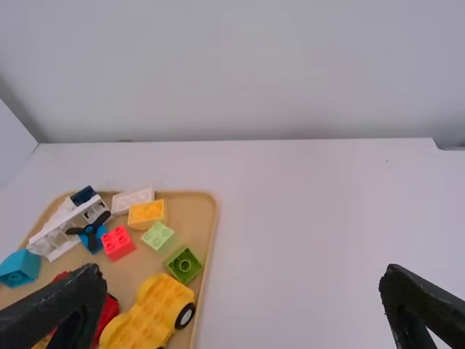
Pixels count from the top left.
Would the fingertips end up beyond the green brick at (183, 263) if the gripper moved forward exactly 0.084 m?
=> no
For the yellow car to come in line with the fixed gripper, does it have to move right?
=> yes
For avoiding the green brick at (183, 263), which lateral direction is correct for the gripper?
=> right
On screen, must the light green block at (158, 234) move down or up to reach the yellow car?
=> down
